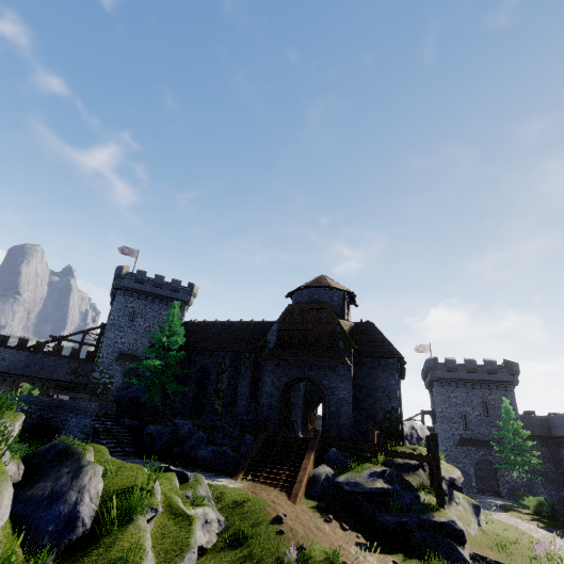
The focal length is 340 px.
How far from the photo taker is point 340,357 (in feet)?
76.2

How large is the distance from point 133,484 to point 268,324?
2149cm

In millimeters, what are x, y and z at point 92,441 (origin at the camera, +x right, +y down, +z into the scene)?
(-11164, 9408, 19601)

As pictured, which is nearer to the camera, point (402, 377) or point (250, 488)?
point (250, 488)

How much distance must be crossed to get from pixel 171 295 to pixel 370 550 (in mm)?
40389

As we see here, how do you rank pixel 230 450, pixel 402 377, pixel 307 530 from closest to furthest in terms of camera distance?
pixel 307 530 → pixel 230 450 → pixel 402 377

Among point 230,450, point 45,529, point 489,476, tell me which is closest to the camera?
point 45,529

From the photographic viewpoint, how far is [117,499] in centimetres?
823

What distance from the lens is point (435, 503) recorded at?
17484mm

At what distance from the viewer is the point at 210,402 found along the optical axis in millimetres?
28149

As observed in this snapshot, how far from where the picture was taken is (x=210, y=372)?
29.2 metres

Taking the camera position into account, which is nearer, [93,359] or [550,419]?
[93,359]

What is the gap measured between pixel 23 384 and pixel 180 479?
16785 mm

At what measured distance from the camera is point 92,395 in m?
40.5

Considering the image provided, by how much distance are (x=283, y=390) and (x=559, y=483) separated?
46.8m

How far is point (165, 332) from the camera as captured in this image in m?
28.4

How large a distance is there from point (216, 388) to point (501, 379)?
43.2 meters

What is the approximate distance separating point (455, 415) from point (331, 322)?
37.4 metres

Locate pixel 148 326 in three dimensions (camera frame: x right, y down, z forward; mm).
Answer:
(-18509, 6302, 46067)

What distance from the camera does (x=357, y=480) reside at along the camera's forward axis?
647 inches

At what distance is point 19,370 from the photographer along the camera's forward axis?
127 feet

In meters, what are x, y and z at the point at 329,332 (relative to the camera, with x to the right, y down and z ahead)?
(3.30, 3.61, 24.76)

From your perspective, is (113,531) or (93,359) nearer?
(113,531)
